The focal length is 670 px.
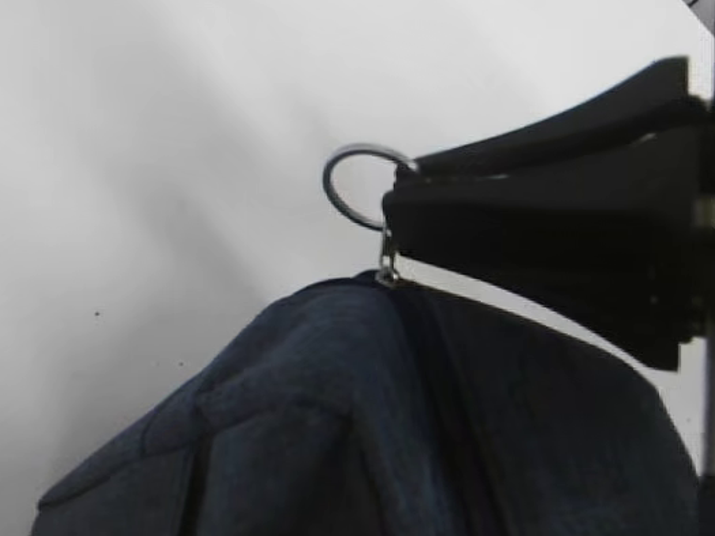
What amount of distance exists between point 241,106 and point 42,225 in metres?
0.126

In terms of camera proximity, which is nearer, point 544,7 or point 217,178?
point 217,178

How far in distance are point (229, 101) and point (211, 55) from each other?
3.0cm

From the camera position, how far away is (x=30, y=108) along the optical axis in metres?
0.339

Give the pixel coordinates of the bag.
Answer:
(386, 449)

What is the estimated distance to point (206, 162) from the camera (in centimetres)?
37.0

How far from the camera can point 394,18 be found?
0.456 meters

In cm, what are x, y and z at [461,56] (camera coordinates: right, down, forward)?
(7.3, -15.0, 46.8)

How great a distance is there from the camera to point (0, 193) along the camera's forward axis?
325 mm

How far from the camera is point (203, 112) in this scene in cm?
37.6

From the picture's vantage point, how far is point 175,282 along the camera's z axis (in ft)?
1.136

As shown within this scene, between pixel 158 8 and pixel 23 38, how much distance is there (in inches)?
2.91

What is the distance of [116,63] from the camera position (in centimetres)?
36.2

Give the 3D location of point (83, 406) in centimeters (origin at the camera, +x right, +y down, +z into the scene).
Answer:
(-12.7, 6.4, 31.9)

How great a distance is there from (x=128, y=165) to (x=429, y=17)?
242mm

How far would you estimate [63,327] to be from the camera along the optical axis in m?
0.324
